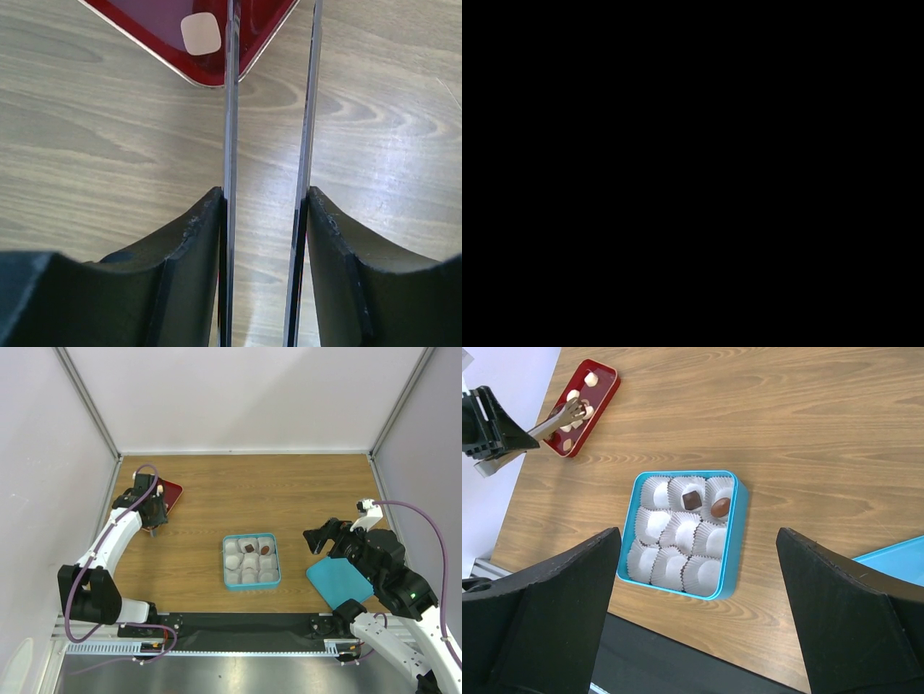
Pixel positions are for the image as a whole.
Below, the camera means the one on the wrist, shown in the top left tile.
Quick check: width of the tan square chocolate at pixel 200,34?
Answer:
The tan square chocolate at pixel 200,34: about 2.6 centimeters.
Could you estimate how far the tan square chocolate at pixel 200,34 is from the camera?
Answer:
Estimated at 23.6 centimeters.
